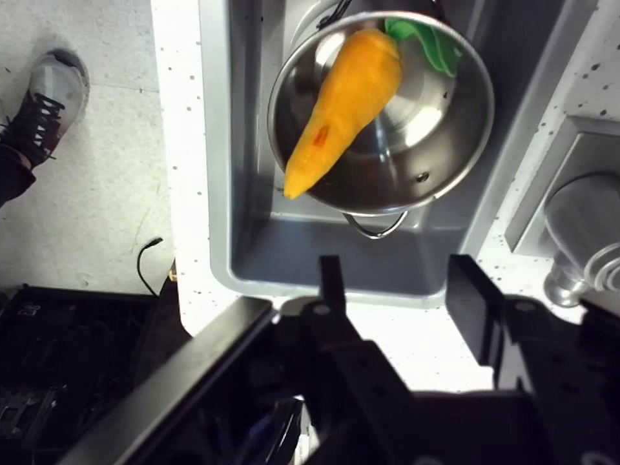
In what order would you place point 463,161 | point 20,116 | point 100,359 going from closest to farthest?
point 463,161
point 20,116
point 100,359

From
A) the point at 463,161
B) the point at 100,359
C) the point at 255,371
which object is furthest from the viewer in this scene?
the point at 100,359

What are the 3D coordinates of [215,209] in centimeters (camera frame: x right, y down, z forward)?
(-5.8, -1.4, 29.6)

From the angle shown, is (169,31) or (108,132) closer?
(169,31)

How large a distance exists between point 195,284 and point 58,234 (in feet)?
2.682

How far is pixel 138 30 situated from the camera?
747 mm

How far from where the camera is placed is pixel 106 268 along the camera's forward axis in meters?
1.086

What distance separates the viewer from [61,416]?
3.098ft

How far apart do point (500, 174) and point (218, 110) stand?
0.527 feet

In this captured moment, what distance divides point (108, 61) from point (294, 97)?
631mm

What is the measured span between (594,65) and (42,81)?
0.776 metres

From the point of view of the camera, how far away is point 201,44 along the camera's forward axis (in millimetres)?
231

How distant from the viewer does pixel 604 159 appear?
0.958 feet

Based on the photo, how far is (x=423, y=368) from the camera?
0.448 m

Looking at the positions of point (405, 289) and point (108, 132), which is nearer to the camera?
point (405, 289)

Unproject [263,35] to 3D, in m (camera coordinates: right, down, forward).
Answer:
(-0.026, -0.111, 0.270)

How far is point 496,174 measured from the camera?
26.7 cm

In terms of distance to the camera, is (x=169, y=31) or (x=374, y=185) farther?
(x=374, y=185)

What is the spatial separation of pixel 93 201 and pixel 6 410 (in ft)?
1.460

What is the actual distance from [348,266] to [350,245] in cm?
1.8

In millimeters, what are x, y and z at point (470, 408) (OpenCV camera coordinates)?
(29, 32, 86)

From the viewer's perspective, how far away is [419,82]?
0.277 m

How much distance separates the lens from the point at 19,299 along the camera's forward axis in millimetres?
1114
